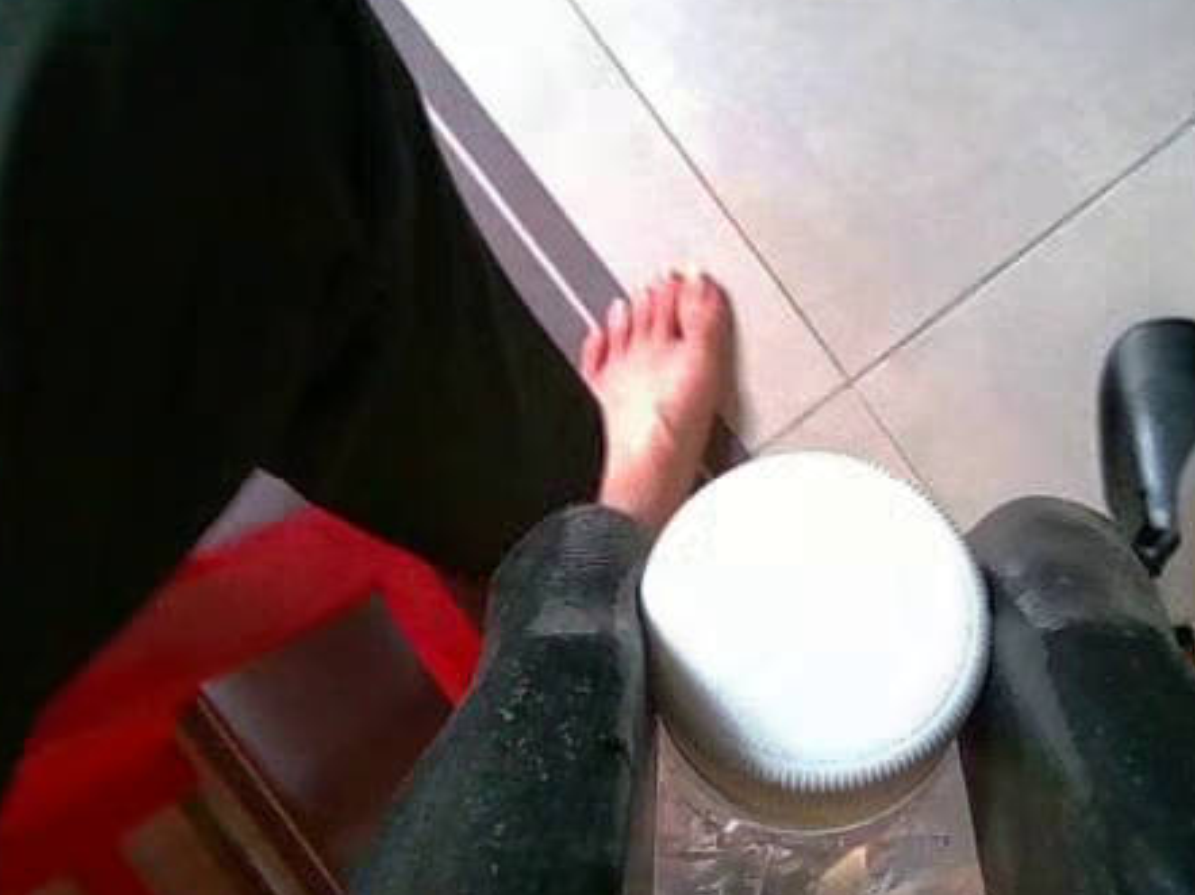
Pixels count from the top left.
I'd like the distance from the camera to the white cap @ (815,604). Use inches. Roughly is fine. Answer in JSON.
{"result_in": 3}
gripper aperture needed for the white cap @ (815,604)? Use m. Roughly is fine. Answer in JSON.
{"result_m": 0.03}
